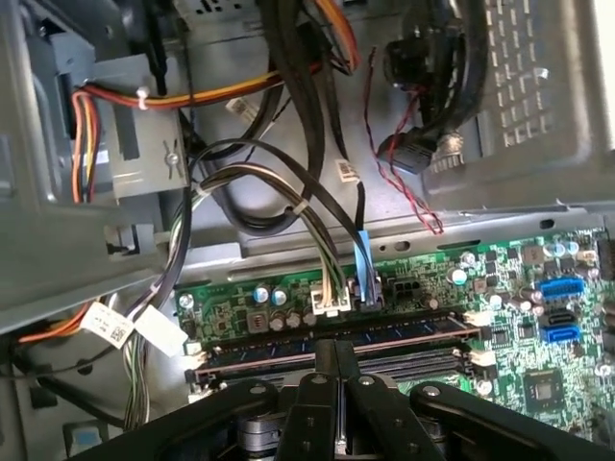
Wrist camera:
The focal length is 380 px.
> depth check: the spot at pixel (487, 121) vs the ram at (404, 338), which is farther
The ram at (404, 338)
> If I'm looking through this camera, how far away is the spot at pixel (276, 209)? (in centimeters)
22.2cm
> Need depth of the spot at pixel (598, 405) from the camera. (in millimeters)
211mm
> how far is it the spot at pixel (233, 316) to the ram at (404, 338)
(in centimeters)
9.3cm
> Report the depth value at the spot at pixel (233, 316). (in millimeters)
212mm
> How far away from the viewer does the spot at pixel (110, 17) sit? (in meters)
0.166m
